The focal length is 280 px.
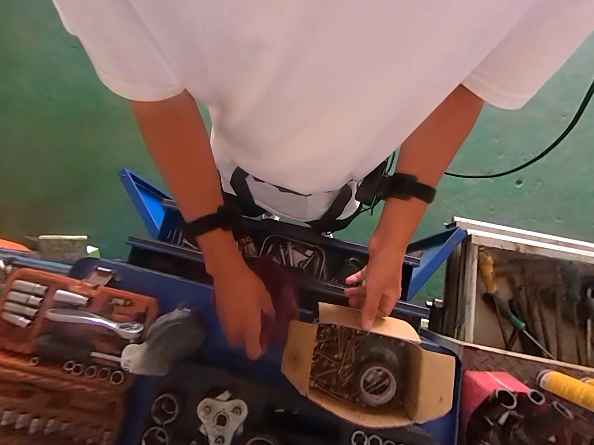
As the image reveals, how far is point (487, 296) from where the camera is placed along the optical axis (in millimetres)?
711

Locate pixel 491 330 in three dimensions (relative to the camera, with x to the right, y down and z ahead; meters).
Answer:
(0.488, 0.271, 0.694)

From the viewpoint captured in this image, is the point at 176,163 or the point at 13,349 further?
the point at 13,349

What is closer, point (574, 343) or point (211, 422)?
point (211, 422)

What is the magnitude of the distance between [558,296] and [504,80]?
2.375 ft

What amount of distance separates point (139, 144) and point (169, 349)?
1.901 metres

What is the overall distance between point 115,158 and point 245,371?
1859 millimetres

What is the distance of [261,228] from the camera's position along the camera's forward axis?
64.9 cm

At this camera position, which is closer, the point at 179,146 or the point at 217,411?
the point at 179,146

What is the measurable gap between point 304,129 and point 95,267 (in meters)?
0.452

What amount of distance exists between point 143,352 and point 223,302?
14.8cm

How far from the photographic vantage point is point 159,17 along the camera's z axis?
0.707ft

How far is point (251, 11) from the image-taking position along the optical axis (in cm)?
19.2

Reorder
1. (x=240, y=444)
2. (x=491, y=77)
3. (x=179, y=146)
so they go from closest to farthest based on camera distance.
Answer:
(x=491, y=77) → (x=179, y=146) → (x=240, y=444)

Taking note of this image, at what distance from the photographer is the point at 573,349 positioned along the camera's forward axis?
0.692 metres

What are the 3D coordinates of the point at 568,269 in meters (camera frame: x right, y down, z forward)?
(0.708, 0.122, 0.720)

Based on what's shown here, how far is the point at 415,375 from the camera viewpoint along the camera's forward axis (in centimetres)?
39.5

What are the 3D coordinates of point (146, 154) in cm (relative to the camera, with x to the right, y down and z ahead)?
(-107.2, -48.3, 196.3)

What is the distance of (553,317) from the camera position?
0.717 metres

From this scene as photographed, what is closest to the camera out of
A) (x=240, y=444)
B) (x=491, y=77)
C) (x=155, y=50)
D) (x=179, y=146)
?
(x=155, y=50)

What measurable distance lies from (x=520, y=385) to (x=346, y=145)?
0.579 m

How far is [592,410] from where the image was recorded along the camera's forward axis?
48.2 cm

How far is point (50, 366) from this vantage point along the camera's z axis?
1.424 feet
